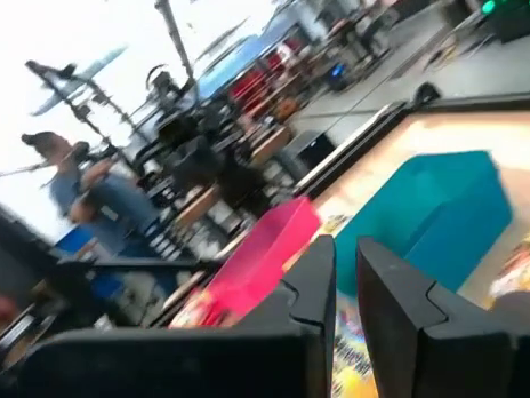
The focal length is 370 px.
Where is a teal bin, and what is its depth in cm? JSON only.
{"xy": [464, 203], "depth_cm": 32.0}
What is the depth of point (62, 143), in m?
2.254
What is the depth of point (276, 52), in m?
4.417
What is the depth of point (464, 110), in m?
0.603
